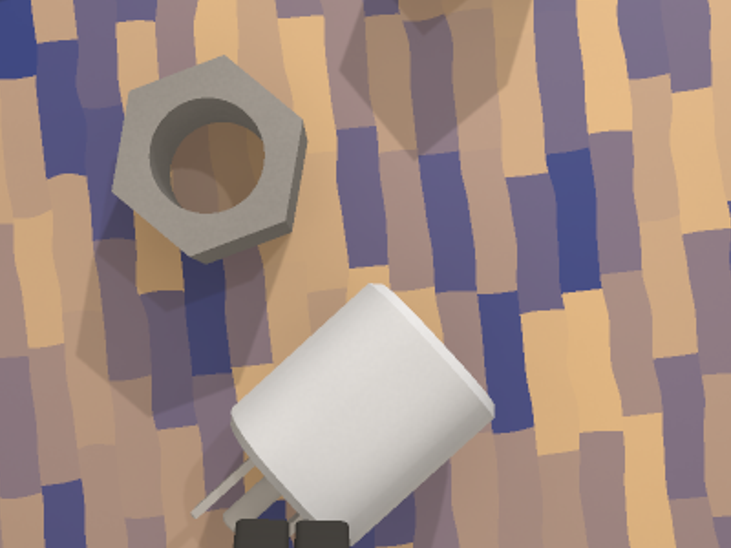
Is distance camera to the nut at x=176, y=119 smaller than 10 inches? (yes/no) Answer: Yes.
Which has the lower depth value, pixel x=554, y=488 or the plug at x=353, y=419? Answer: plug at x=353, y=419
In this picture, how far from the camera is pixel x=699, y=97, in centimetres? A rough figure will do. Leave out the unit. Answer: 16
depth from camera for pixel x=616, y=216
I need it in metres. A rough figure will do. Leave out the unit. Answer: 0.16
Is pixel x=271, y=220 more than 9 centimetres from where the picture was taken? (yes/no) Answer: Yes.
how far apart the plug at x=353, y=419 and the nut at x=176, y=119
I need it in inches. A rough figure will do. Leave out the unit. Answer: 3
